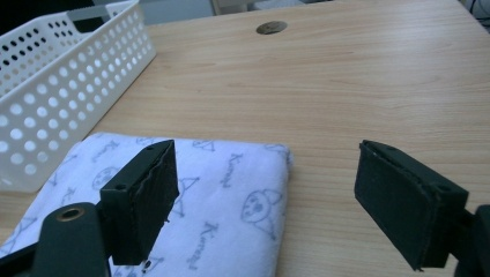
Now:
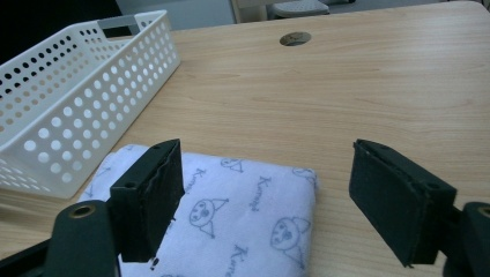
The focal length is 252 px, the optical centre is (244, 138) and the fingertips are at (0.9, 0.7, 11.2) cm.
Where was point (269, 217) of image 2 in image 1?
[240, 192]
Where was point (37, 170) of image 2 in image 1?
out of view
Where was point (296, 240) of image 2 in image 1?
[267, 212]
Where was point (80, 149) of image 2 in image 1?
[45, 139]
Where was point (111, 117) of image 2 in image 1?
[80, 106]
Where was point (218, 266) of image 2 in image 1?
[188, 244]
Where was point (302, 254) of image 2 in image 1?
[273, 225]
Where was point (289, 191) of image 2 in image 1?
[260, 165]
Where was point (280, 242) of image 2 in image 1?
[250, 215]
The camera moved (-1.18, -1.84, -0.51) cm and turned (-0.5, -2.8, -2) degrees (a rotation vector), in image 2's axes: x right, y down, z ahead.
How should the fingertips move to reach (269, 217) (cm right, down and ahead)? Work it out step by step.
In image 1: (240, 192)
Lens distortion: small
Without the rotation = (240, 192) rotated by (0.5, 2.8, 2) degrees = (250, 190)
Parallax in y = 190 - 217 = -27 px
Pixels from centre = 190 - 138 = 52 px
Depth = (focal length × move down - pixels from centre × move ahead) / parallax = (252 × (-1.84) - 52 × (-0.51)) / (-27) = (-463.68 - (-26.52)) / (-27) = -437.16 / (-27) = 16.2 cm
Right of the camera = (x - centre x) × depth / focal length = (269 - 244) × 16.2 / 252 = 1.6 cm
Down from the camera = (y - centre y) × depth / focal length = (217 - 138) × 16.2 / 252 = 5.1 cm
Offset = (right, down, depth) - fingertips = (1.6, 5.1, 16.2) - (0.9, 0.7, 11.2) = (0.7, 4.4, 5.0) cm
Between the fingers? no
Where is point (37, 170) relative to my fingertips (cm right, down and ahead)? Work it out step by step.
In image 1: out of view, so can't triangulate
Depth ≈ 21.8 cm
Right of the camera ≈ -18.1 cm
Down from the camera ≈ 2.8 cm
Offset = (right, down, depth) - fingertips = (-18.1, 2.8, 21.8) - (0.9, 0.7, 11.2) = (-19.0, 2.1, 10.6) cm
Between the fingers? no
